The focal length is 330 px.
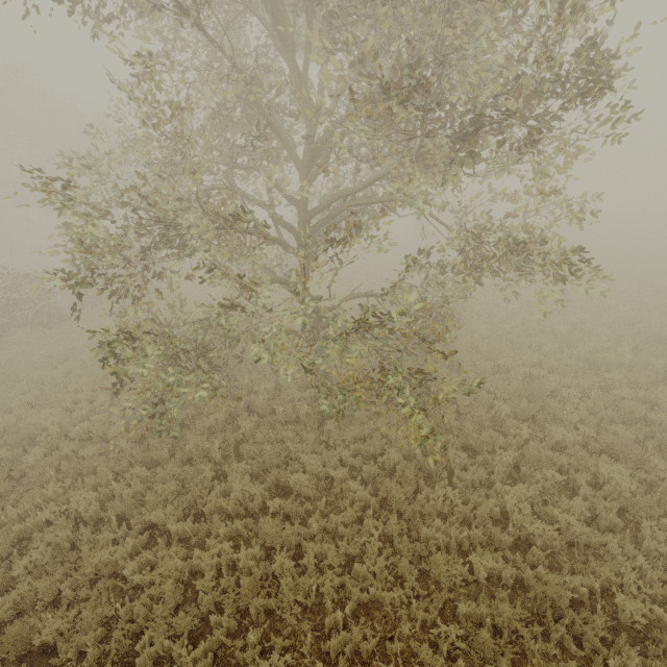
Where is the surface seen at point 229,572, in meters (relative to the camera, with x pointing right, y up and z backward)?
(-1.87, -4.32, -6.02)

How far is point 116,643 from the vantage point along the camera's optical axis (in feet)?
16.7

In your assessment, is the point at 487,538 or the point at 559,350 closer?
the point at 487,538

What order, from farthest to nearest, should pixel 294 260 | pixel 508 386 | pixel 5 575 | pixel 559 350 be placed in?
1. pixel 294 260
2. pixel 559 350
3. pixel 508 386
4. pixel 5 575

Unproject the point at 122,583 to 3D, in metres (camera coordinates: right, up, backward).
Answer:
(-3.88, -4.58, -6.12)

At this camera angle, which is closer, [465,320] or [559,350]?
[559,350]

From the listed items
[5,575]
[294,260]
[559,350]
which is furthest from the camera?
[294,260]

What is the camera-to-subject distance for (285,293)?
19.8 metres

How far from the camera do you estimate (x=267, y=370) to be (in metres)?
11.6

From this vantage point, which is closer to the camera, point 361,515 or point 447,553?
point 447,553

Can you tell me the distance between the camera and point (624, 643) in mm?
4855

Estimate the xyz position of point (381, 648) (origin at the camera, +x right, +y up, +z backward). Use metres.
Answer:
(0.74, -4.81, -5.09)

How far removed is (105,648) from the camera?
498cm

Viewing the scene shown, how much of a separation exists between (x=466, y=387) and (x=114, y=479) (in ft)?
32.4

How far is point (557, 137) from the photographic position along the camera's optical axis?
16.9ft

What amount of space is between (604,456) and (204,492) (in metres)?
9.07

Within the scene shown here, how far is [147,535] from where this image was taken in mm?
6820

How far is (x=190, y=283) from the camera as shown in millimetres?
22078

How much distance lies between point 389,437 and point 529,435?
3.74 metres

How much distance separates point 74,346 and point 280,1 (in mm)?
15061

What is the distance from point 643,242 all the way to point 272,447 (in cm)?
3074

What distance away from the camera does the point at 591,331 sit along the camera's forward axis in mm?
13031

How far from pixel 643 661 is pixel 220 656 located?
609cm
